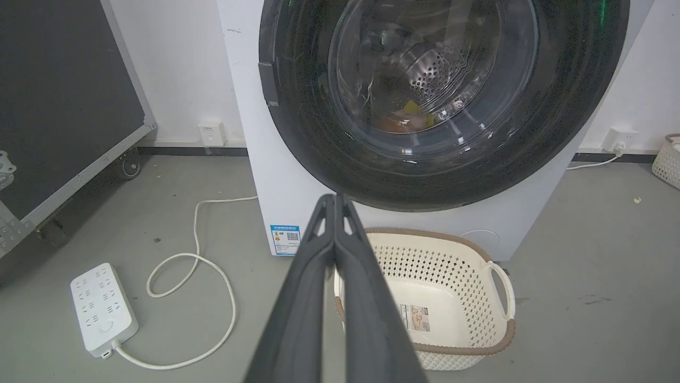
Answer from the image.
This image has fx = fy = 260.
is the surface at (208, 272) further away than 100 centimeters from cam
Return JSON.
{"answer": false}
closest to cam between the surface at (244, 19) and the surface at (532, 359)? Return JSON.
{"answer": "surface at (244, 19)"}
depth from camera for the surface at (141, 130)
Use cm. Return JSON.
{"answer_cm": 100.3}
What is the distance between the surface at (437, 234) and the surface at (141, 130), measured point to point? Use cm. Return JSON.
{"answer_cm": 113.2}
